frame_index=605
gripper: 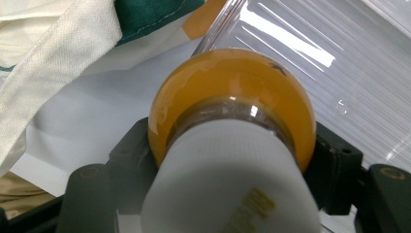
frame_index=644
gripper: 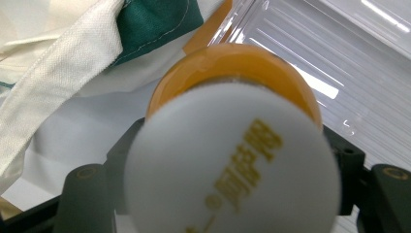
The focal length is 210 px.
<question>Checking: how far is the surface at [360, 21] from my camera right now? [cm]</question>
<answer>17.6 cm.</answer>
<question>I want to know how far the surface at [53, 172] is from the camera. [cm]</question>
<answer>I'd estimate 22.8 cm.</answer>
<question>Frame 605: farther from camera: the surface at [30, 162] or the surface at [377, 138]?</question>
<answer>I'd go with the surface at [30, 162].</answer>
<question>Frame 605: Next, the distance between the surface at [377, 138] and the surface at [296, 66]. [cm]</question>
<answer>Around 10.7 cm, point to point.</answer>
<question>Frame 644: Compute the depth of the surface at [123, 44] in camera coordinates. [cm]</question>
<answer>Around 11.6 cm.</answer>
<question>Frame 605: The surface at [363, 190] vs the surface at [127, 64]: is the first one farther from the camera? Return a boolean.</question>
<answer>false</answer>
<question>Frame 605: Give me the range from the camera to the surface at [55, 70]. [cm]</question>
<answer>Estimated at 11.0 cm.</answer>
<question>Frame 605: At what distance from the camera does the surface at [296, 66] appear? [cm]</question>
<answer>Roughly 18.9 cm.</answer>
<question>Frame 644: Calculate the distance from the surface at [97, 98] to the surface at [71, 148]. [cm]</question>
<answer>Best guess: 6.2 cm.</answer>
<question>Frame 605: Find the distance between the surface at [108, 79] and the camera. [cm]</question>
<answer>Approximately 20.9 cm.</answer>
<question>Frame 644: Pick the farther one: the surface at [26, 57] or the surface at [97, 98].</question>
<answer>That would be the surface at [97, 98].</answer>
